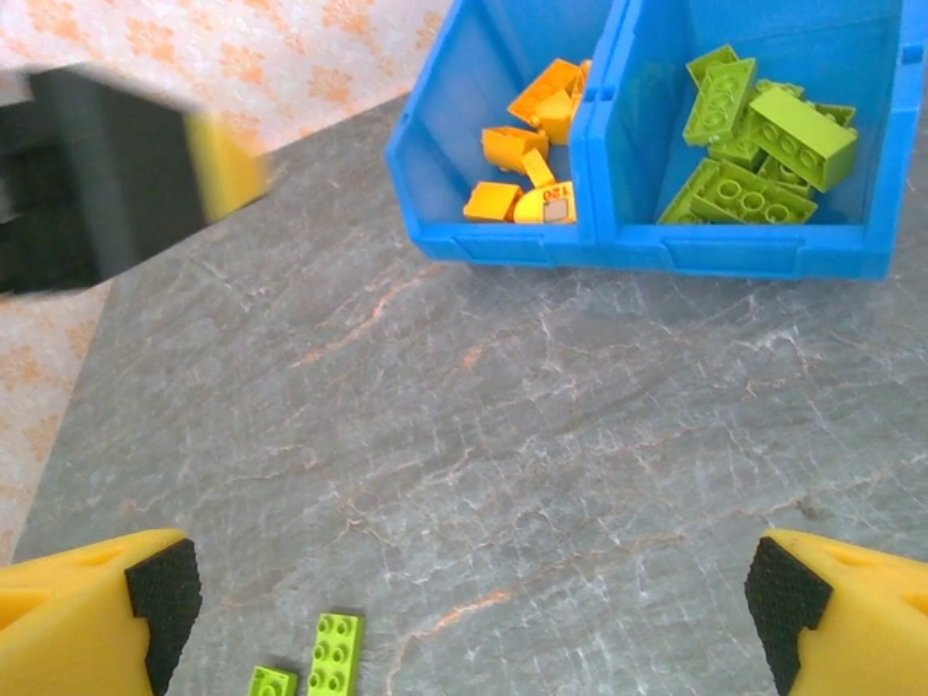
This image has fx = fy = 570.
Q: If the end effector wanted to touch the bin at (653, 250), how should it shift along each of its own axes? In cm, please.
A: Right: 11.0 cm, down: 2.7 cm and forward: 26.4 cm
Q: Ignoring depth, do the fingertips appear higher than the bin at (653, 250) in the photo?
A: No
